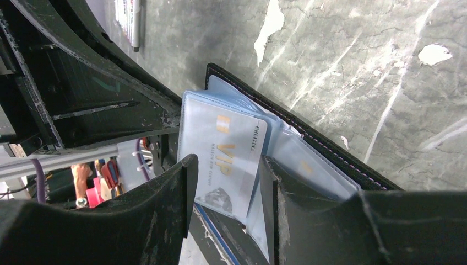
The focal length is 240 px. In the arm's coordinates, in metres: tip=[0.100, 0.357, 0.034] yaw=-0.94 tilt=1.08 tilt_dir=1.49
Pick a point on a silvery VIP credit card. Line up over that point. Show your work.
Silvery VIP credit card: pixel (222, 134)
Spot straight below the gripper: (235, 159)
Gap right in the picture ≈ -0.005 m
Gap up in the picture ≈ 0.016 m
Picture right, in the arm's axes = (cos(yaw), sin(yaw)) = (cos(-0.94), sin(-0.94)) = (0.590, -0.808)
Picture up, in the arm's axes = (-sin(yaw), cos(yaw)) = (0.808, 0.590)
Move = gap right · picture right + gap up · picture up = -0.005 · (0.590, -0.808) + 0.016 · (0.808, 0.590) = (0.010, 0.013) m
Goal = tip + move = (0.100, 0.357) + (0.010, 0.013) = (0.110, 0.370) m
Length of the move = √(0.010² + 0.013²) = 0.016 m
Already lined up (within 0.02 m)? 0.016 < 0.02, so yes
